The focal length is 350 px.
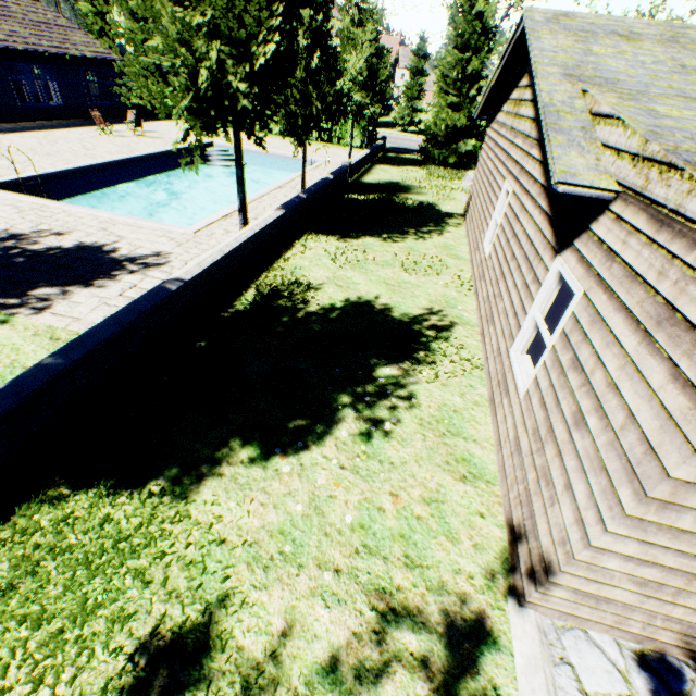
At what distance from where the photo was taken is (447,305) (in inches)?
334

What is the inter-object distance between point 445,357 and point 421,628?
14.5ft

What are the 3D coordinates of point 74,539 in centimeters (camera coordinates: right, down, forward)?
(-280, 196, 356)

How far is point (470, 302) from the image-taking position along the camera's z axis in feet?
28.6

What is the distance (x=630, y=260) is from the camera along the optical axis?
2965 millimetres

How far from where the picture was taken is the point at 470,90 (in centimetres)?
2147

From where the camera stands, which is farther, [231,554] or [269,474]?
[269,474]

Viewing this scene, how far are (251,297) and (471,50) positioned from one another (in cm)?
2236

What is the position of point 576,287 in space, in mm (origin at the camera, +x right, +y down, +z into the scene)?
(2460, -649, 3740)

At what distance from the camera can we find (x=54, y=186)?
44.8 ft

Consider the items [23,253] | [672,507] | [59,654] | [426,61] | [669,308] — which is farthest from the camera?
[426,61]

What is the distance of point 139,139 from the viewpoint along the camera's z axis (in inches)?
811

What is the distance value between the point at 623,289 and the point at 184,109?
938 centimetres

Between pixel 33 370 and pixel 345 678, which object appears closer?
pixel 345 678

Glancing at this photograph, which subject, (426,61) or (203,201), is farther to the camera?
(426,61)

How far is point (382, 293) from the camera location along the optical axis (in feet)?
28.2

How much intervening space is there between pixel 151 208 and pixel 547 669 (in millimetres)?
20999

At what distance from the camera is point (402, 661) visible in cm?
309

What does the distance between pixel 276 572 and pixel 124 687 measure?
4.47 ft

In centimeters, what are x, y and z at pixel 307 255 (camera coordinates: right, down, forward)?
(-116, -265, 993)

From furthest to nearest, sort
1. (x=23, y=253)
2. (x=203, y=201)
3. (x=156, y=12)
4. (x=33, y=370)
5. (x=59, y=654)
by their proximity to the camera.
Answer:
(x=203, y=201) → (x=23, y=253) → (x=156, y=12) → (x=33, y=370) → (x=59, y=654)

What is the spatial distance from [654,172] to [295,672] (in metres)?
5.11

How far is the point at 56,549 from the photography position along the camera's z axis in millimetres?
3455
